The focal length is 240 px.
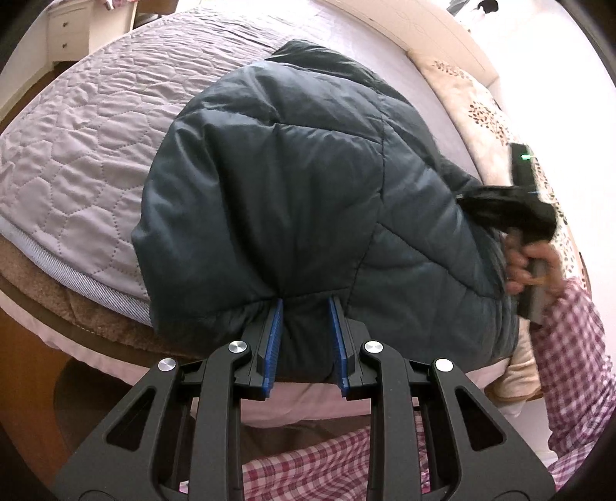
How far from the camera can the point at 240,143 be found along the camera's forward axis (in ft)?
0.323

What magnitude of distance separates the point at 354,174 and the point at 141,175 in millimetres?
153

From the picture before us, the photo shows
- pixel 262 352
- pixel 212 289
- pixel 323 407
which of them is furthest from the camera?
pixel 323 407

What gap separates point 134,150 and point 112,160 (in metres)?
0.021

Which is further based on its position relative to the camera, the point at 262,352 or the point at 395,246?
the point at 395,246

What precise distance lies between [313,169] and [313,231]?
0.100ft

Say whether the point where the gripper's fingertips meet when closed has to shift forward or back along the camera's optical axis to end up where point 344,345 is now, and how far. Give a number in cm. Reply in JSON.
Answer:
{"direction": "back", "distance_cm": 5.2}

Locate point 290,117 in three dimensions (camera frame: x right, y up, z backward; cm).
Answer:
(-0.8, 7.1, -11.4)

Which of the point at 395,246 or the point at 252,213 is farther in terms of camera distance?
the point at 395,246

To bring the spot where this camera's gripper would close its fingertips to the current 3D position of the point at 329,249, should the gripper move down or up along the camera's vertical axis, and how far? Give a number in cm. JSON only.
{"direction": "up", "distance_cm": 3.4}

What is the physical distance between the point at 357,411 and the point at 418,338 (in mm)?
122

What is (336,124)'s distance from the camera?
12.3 centimetres

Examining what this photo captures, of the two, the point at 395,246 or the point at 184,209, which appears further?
the point at 395,246

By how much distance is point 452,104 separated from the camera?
0.834 meters

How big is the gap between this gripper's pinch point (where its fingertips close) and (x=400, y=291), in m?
0.059

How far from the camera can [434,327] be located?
0.144 meters

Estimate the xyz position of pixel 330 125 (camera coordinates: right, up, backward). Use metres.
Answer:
(0.015, 0.070, -0.121)

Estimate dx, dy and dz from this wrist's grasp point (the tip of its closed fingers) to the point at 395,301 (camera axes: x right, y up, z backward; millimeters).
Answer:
(54, 2, 0)

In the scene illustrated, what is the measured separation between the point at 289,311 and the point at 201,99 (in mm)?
126

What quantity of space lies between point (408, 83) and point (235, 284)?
3.171ft

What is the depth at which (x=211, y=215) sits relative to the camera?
9.5 centimetres

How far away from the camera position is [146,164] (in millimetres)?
146

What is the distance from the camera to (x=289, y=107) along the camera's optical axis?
11.5cm

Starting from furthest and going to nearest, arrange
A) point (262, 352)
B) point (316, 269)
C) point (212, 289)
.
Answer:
point (316, 269) → point (212, 289) → point (262, 352)

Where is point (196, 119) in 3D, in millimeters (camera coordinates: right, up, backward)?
(-54, 64, -95)

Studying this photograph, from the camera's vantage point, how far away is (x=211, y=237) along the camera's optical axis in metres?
0.095

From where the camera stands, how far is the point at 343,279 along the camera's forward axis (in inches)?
4.77
